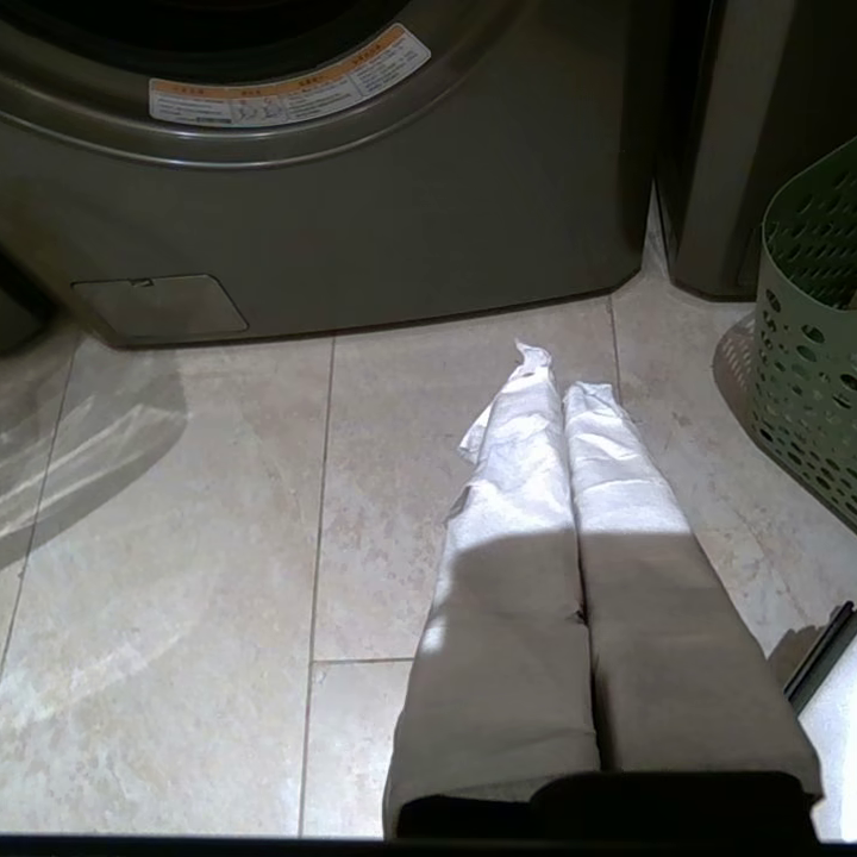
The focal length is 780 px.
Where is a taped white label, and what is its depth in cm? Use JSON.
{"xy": [294, 99], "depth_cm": 62.5}
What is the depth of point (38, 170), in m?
0.652
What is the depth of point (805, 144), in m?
0.673
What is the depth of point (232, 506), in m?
0.850
